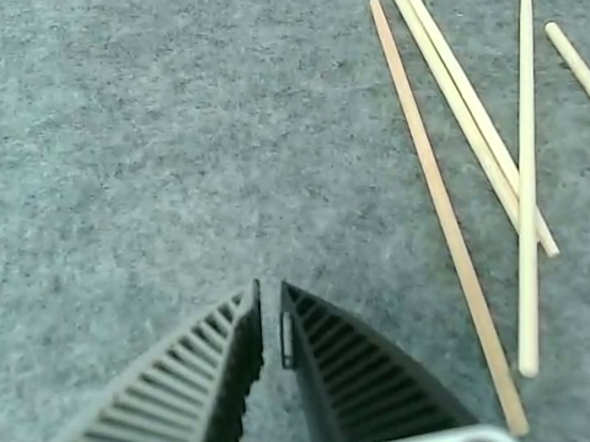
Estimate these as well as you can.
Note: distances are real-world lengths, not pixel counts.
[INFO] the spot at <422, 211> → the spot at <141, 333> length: 11 cm.
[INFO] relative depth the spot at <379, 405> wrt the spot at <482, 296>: -10 cm.
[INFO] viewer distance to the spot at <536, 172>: 21 cm.
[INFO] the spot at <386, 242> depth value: 20 cm.
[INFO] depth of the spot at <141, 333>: 18 cm.
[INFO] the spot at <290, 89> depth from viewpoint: 23 cm.
